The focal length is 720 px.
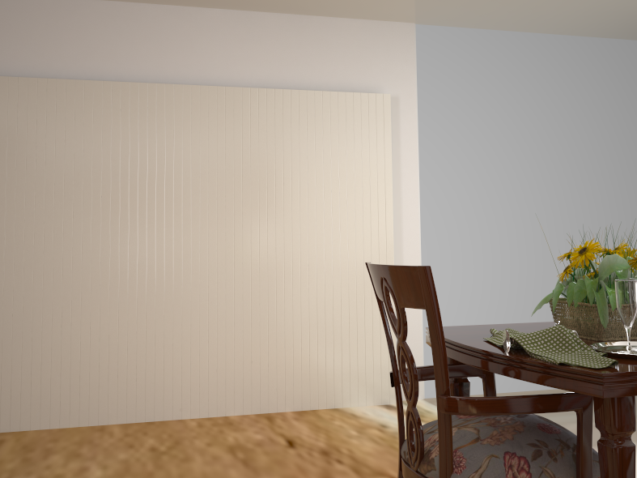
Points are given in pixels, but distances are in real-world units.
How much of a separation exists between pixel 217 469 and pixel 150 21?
8.46 ft

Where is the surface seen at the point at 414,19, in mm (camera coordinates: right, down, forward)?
(627, -1435, 4608)

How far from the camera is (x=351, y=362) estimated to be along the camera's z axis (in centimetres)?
446

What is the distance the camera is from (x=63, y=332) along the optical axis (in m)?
4.01

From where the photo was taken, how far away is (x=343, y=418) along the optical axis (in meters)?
4.18

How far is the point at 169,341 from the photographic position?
13.7 feet

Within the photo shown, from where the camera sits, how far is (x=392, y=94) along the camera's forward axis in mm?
4633

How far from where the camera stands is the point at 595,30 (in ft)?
16.1

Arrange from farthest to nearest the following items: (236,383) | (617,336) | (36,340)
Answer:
(236,383)
(36,340)
(617,336)

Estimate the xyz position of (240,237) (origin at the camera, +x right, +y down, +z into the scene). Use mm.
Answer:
(-465, -9, 4284)

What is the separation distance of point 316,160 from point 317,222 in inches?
15.2

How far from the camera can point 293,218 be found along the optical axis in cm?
437

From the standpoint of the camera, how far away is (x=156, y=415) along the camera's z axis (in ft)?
13.6

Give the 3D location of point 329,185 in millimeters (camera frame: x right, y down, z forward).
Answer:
(70, -330, 4436)

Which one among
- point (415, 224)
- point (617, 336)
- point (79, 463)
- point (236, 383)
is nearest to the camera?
point (617, 336)

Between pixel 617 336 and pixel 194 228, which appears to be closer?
pixel 617 336

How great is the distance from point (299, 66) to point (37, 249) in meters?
1.91

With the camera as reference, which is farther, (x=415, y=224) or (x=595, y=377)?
(x=415, y=224)

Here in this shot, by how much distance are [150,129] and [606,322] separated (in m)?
3.12

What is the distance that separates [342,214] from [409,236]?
50 centimetres

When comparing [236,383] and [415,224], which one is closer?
[236,383]

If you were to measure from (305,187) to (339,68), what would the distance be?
0.82m

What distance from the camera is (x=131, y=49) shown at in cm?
419
